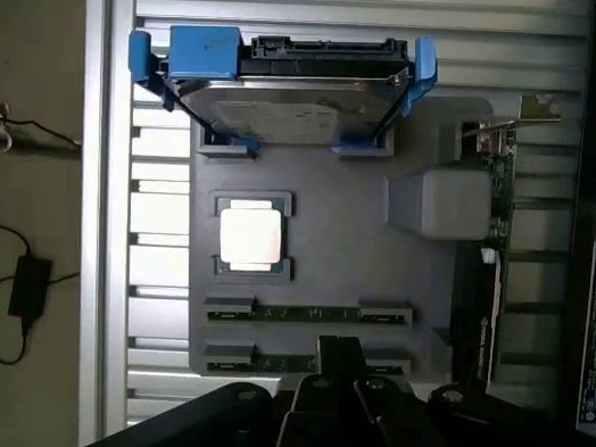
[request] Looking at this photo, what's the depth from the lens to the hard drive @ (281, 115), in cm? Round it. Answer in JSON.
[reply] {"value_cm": 22}
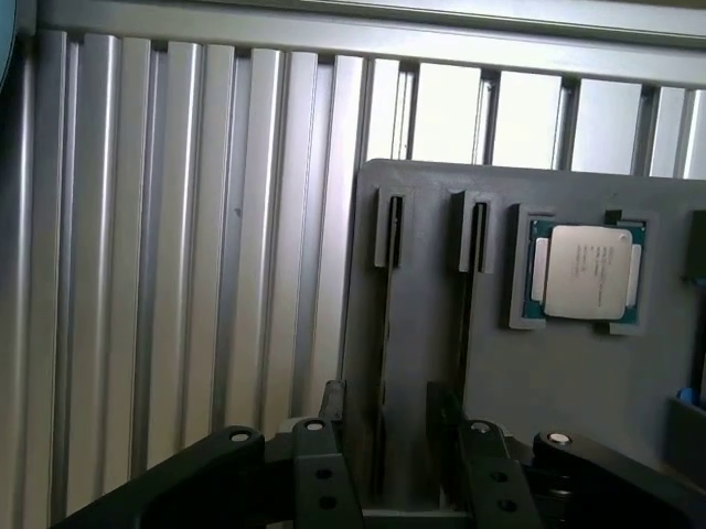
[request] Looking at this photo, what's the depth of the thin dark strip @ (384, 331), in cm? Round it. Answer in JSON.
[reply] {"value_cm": 20}
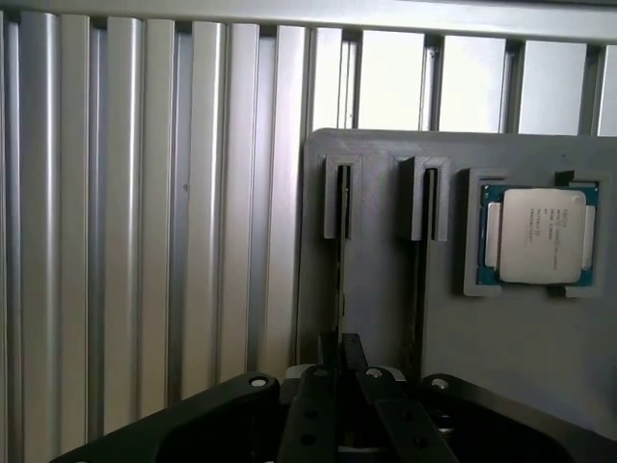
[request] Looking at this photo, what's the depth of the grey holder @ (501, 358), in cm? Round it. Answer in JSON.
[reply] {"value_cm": 18}
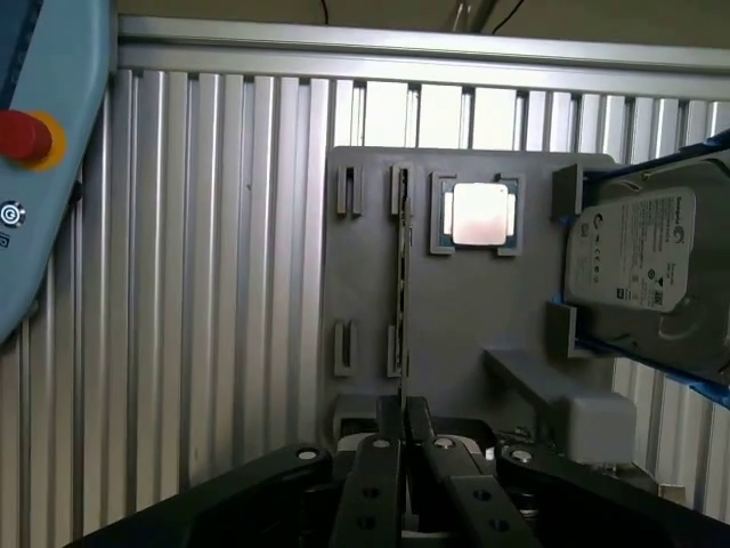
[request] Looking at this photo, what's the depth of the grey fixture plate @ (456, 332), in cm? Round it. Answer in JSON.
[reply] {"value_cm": 33}
